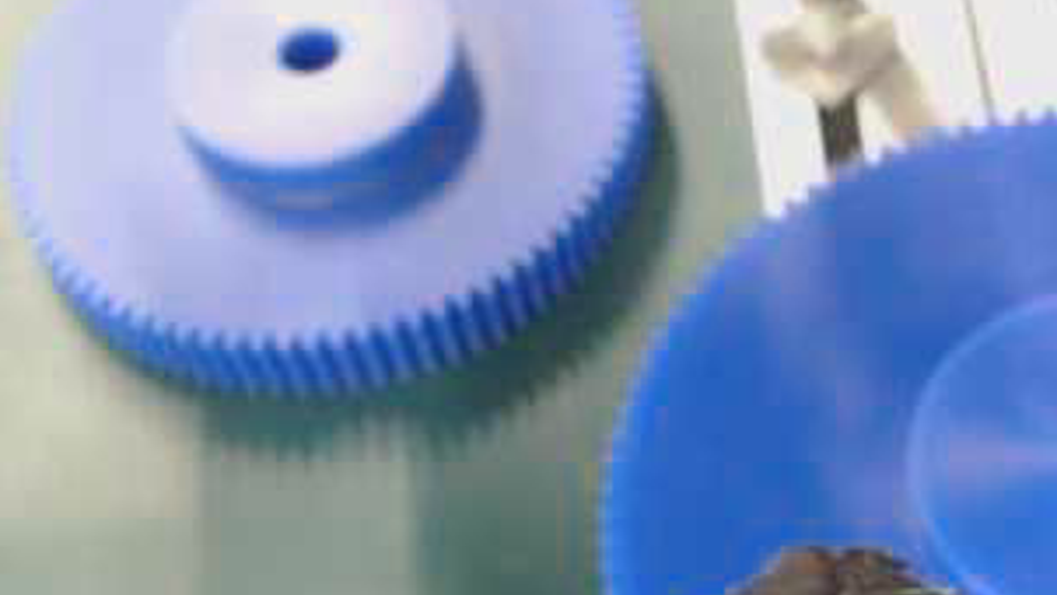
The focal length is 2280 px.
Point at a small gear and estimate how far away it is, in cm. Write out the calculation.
Pixel: (334, 124)
Edges: (29, 229), (634, 27)
Apparent size = sqrt((634 - 29)^2 + (229 - 27)^2) = 638 px
Real size: about 11.7 cm
Depth = focal length * real size / apparent size = 2280 * 11.7 / 638 = 41.8 cm
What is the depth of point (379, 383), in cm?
41.0
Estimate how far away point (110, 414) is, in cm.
41.2
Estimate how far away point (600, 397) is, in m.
0.407
